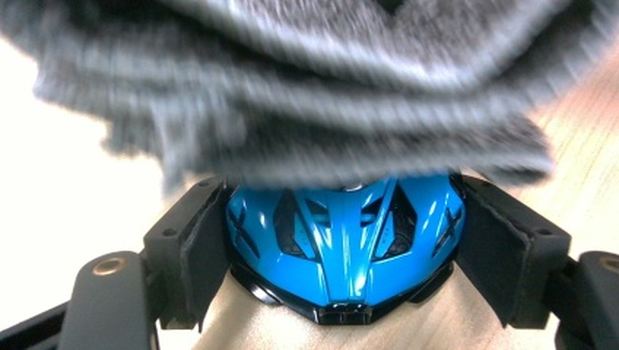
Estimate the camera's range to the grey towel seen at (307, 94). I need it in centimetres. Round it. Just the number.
5
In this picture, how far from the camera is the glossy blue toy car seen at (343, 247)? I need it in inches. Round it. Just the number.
3
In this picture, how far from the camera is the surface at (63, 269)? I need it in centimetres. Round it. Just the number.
10
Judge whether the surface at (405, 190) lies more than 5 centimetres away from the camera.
yes
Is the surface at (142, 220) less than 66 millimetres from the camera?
no
